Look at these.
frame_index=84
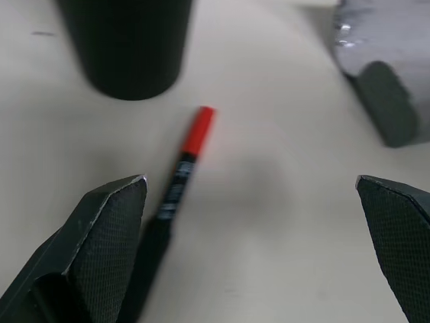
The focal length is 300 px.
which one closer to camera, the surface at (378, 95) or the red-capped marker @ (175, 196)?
red-capped marker @ (175, 196)
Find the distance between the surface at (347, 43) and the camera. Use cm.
22.6
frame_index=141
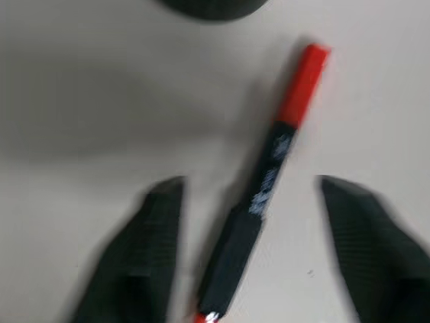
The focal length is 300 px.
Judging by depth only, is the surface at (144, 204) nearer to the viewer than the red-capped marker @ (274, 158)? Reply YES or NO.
YES.
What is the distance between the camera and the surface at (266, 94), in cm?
12.3
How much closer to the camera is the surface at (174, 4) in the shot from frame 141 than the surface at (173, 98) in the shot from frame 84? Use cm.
6.6
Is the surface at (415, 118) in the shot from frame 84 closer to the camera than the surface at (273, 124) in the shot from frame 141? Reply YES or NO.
NO.
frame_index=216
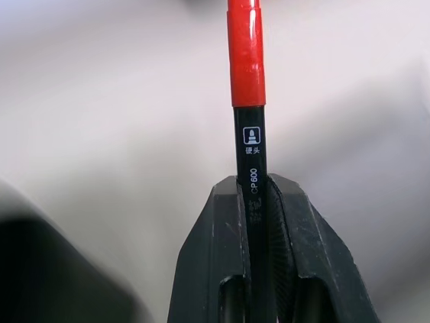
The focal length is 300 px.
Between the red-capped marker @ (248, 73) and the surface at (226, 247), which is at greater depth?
red-capped marker @ (248, 73)
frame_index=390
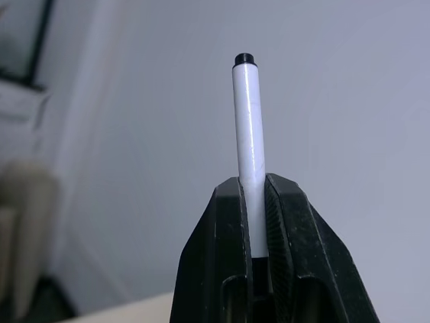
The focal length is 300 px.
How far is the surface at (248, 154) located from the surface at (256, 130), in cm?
0.8
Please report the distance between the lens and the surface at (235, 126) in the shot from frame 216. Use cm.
9.3
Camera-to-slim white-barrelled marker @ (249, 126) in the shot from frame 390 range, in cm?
9.7
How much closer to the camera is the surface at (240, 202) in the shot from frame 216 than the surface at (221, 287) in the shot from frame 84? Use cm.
5.4
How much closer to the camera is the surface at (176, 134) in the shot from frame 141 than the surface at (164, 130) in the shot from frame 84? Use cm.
4.6
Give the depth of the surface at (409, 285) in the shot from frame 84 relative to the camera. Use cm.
7.2
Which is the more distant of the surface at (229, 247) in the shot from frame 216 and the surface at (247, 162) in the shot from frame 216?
surface at (247, 162) in the shot from frame 216
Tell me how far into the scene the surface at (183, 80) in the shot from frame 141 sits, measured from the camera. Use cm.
11.8
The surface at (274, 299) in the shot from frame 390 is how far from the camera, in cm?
6.8
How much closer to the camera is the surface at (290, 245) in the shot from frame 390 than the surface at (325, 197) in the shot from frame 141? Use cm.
4.2
